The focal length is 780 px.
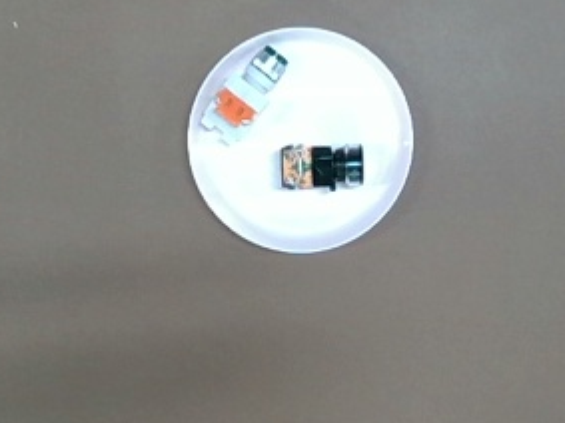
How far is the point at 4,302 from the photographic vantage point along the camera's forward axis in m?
0.67

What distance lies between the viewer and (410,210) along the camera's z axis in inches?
25.55

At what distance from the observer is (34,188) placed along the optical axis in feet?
2.15

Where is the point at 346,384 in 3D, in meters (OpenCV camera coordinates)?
(0.055, 0.148, 0.665)

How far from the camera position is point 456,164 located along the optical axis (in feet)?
2.12

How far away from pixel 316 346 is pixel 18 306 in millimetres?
256

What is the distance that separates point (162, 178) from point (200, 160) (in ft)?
0.13

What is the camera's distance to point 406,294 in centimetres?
65.6

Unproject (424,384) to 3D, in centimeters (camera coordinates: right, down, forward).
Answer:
(12.2, 14.8, 66.3)

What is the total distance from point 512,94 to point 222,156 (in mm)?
246

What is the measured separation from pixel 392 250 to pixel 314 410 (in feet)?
0.50

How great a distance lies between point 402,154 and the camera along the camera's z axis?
633mm

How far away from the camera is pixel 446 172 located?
2.117 feet

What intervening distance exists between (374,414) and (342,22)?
0.33 m

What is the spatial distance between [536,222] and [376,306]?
0.499 feet

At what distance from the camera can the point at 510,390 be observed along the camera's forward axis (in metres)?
0.66

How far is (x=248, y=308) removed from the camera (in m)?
0.66

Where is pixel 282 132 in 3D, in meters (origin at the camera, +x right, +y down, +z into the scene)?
(0.000, -0.066, 0.643)
